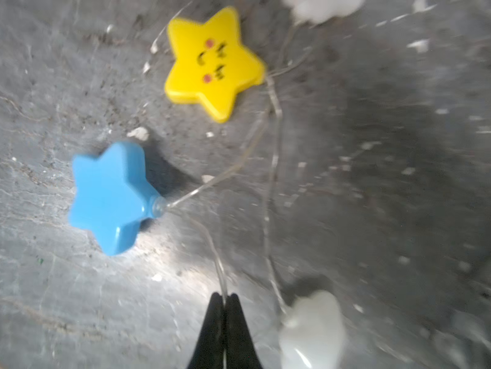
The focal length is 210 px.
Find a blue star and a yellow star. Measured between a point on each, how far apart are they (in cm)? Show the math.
Blue star: pixel (111, 199), depth ≈ 11.5 cm
Yellow star: pixel (216, 64), depth ≈ 11.9 cm
Offset in the image plane ≈ 9.3 cm
Depth offset = 11.9 − 11.5 = 0.4 cm
Straight-line distance = √(offset in the image plane² + depth offset²) = √(9.3² + 0.4²) = 9.3 cm
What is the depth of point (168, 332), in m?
0.144
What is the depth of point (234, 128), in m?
0.136
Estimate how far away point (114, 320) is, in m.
0.140
